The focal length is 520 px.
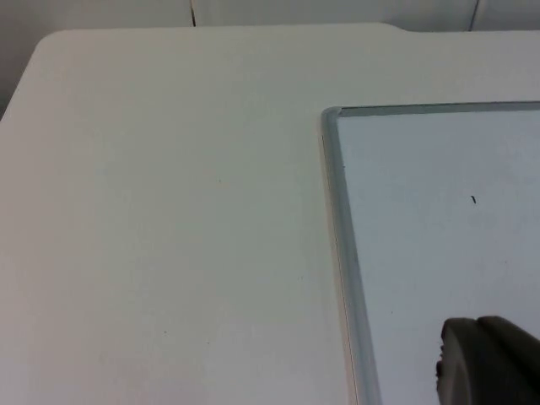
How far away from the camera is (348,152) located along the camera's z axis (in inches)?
21.86

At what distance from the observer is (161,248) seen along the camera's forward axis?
469 mm

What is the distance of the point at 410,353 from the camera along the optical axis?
40.0 cm

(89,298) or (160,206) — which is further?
(160,206)

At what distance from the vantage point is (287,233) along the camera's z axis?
481 millimetres

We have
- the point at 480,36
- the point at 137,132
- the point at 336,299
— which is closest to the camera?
the point at 336,299

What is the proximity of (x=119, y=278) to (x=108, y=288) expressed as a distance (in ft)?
0.04

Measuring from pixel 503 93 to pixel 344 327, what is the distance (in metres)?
0.38

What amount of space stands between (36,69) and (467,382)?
0.69 m

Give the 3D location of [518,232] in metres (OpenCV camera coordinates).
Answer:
(0.225, 0.019, 0.479)

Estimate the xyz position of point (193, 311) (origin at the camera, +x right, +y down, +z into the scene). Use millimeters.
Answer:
(-66, 82, 426)

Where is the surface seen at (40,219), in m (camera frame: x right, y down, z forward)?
(-0.219, 0.008, 0.492)

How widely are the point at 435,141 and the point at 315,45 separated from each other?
231 millimetres

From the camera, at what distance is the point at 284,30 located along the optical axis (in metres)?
0.72

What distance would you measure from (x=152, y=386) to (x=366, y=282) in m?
0.19

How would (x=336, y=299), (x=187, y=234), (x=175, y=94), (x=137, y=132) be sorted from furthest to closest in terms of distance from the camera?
(x=175, y=94) > (x=137, y=132) > (x=187, y=234) > (x=336, y=299)

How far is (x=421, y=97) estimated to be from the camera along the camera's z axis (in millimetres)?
619

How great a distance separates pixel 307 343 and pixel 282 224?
0.12 m

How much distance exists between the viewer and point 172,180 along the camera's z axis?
528 millimetres

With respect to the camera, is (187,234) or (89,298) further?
(187,234)

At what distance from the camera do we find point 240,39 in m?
0.71

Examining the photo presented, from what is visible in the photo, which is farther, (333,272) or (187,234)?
(187,234)

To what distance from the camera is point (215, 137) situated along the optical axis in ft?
1.88
